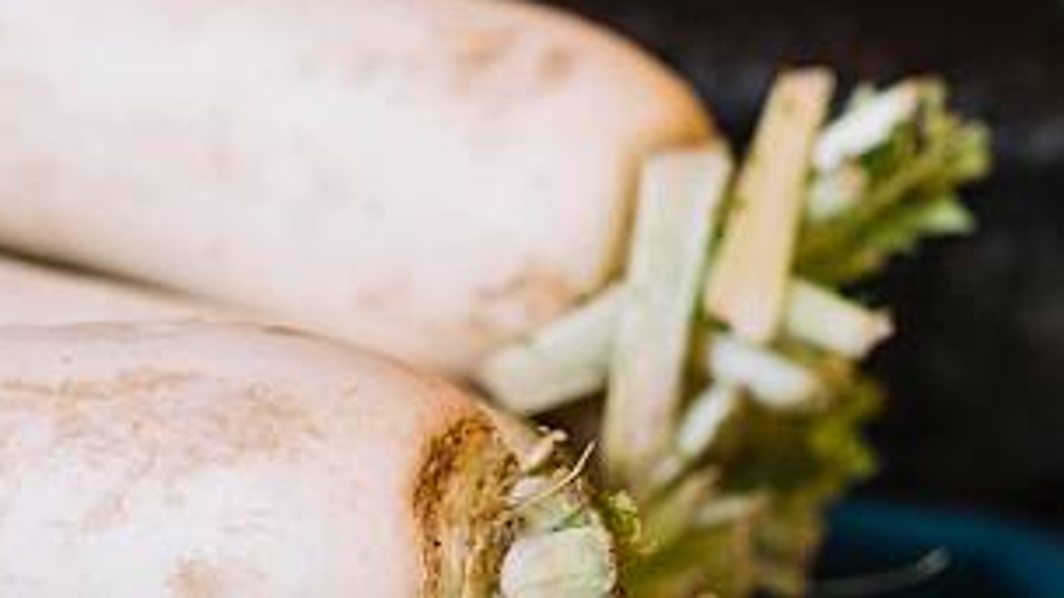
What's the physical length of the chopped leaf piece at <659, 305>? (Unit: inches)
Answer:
Tip to tip, the chopped leaf piece at <659, 305> measures about 2 in.
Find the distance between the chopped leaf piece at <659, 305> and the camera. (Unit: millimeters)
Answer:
The camera is separated from the chopped leaf piece at <659, 305> by 596 mm.
